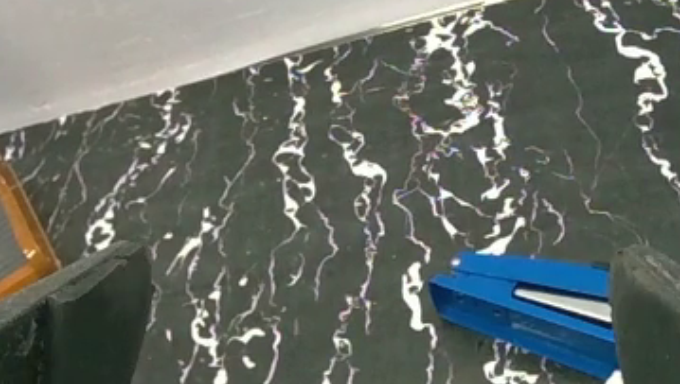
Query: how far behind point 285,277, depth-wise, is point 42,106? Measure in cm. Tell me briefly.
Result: 26.1 centimeters.
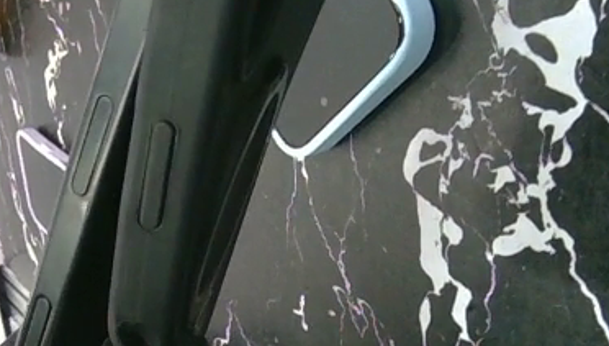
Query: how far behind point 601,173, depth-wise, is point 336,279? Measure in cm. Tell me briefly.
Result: 8.8 centimeters.
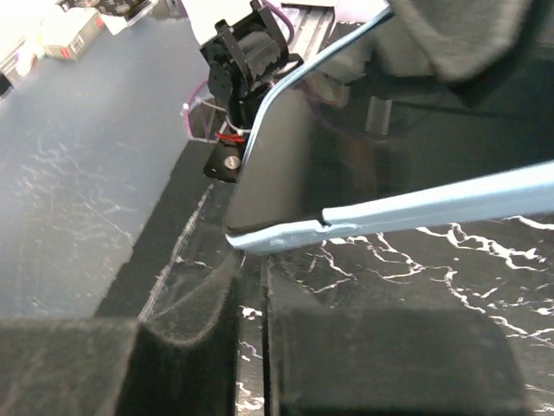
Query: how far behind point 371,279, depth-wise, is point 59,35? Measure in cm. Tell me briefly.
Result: 29.3 centimeters.
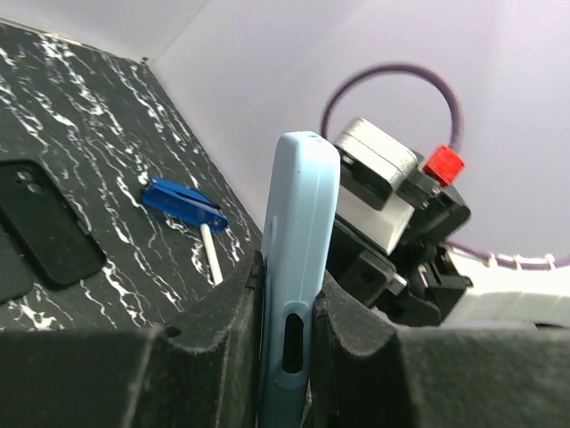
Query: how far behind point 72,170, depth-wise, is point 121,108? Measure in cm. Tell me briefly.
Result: 17.2 centimeters.
